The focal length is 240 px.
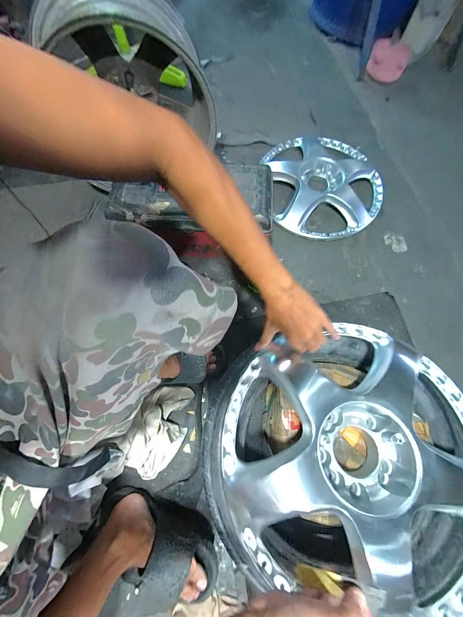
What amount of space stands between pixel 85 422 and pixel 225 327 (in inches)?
7.51

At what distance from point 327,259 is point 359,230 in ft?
0.49

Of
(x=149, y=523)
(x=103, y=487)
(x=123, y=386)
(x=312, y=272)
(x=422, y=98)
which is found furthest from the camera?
(x=422, y=98)

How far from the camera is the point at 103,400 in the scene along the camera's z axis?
23.8 centimetres

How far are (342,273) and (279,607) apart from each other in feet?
2.36

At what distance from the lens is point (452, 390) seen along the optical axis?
1.394ft

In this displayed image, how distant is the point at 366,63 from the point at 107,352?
1522mm

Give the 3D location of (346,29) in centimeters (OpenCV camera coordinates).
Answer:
(56.6, -137.6, 117.7)

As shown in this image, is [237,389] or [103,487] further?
[103,487]

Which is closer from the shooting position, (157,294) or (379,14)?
(157,294)

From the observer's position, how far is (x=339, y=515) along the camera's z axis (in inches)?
13.16

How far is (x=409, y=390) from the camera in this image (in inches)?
16.42

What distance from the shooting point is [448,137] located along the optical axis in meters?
0.99

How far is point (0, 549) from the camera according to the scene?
0.23 metres

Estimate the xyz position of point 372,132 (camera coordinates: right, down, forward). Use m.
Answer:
(0.664, -0.824, 1.119)

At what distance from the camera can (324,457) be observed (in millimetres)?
410

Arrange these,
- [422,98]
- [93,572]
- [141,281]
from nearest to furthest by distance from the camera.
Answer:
[141,281], [93,572], [422,98]

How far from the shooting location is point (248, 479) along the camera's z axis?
36.1 centimetres

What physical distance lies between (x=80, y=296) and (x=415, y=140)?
142.5 cm

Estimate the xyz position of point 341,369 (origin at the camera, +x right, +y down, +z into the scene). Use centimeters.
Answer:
(21.9, 12.1, 47.3)

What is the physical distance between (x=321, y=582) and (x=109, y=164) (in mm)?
516

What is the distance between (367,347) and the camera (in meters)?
0.51
